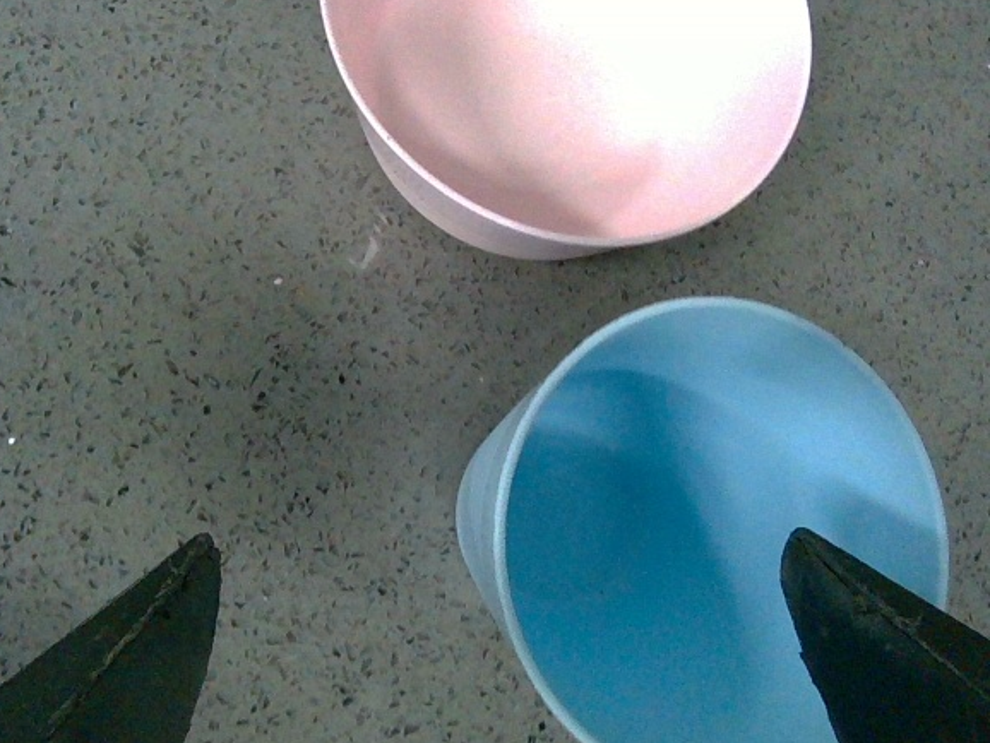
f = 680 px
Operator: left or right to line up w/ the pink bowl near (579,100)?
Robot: right
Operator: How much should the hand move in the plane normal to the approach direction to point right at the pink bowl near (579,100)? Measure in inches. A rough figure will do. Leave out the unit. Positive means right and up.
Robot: (1, 2)
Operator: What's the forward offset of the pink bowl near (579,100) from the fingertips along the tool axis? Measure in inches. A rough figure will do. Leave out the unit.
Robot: 5
